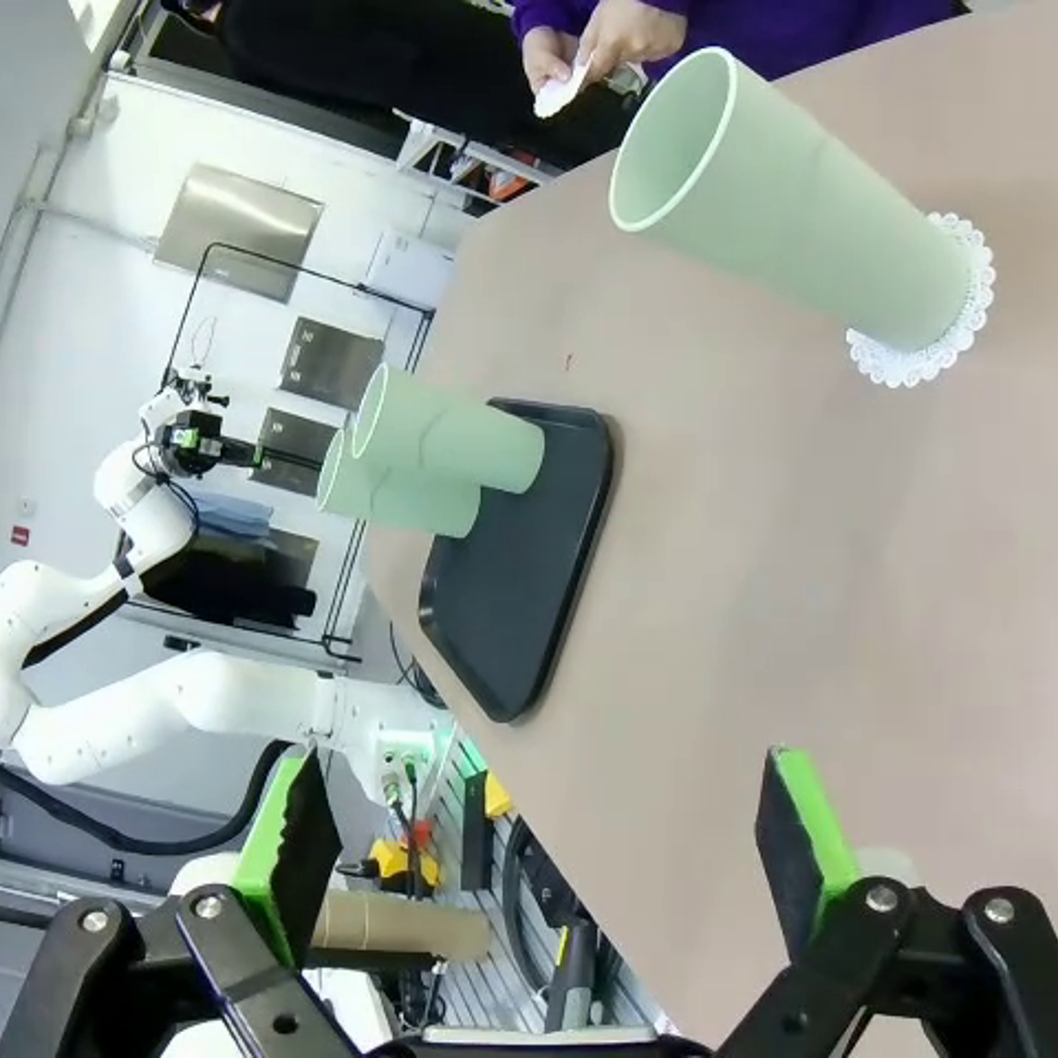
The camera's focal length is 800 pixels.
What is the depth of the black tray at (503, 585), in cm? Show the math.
Actual span ≈ 26.5 cm
Opposite edges: (465, 686), (562, 405)
Span in the image = sqrt((562 - 465)^2 + (686 - 405)^2) = 297 px
Depth = focal length * actual span / span in the image = 800 * 26.5 / 297 = 71.4 cm
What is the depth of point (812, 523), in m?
0.396
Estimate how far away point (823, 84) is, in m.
0.458
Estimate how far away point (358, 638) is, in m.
4.386
